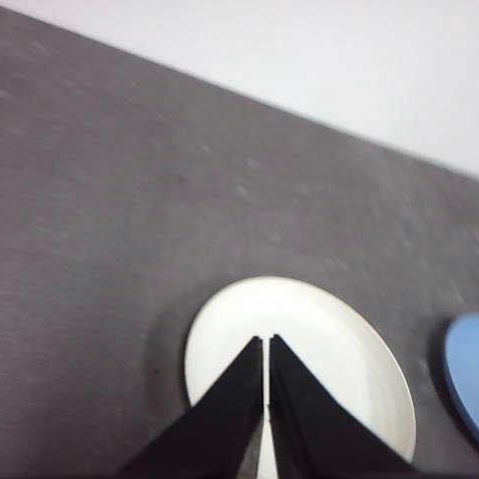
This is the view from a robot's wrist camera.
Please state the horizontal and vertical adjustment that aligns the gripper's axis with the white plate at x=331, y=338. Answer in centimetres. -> Go 6.1 centimetres right and 17.1 centimetres down.
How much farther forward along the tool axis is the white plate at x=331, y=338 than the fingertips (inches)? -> 10.7 inches in the pointing direction.
